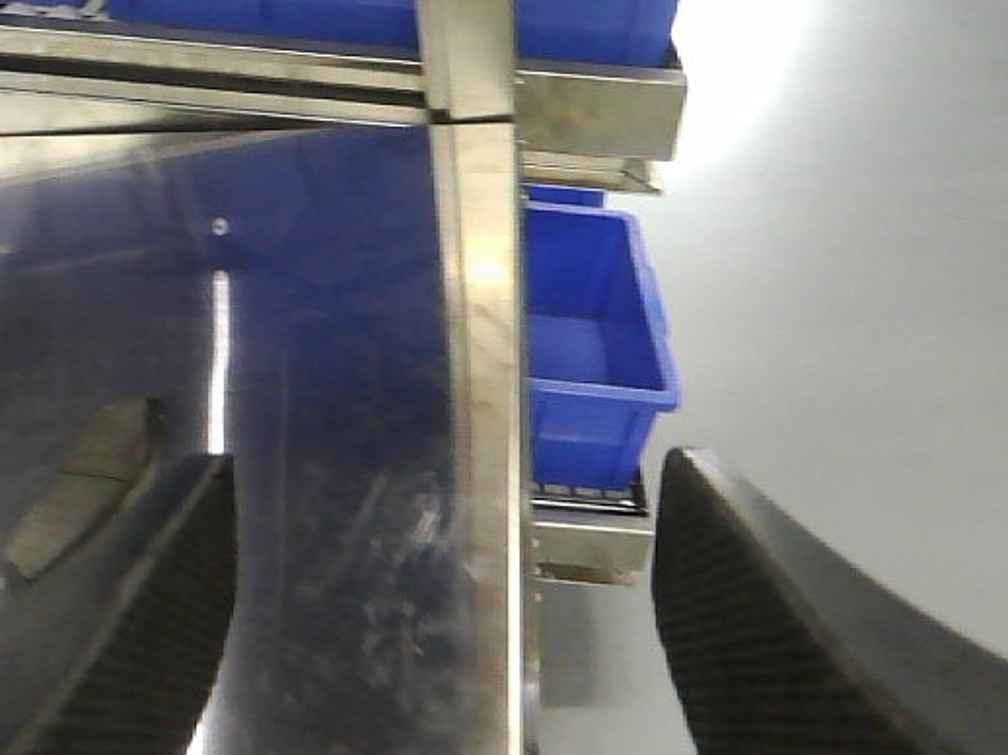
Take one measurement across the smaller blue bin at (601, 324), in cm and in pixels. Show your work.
Actual size ≈ 39.2 cm
Edge pixels: (598, 210), (607, 488)
Apparent size = sqrt((607 - 598)^2 + (488 - 210)^2) = 278 px
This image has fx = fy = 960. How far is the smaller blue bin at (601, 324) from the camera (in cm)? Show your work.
Distance from the camera = focal length * actual size / apparent size = 960 * 39.2 / 278 = 135.4 cm
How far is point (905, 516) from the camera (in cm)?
128.2
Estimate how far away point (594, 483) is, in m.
1.244
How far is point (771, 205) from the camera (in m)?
1.829
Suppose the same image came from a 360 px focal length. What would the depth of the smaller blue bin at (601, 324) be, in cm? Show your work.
Distance from the camera = focal length * actual size / apparent size = 360 * 39.2 / 278 = 50.8 cm
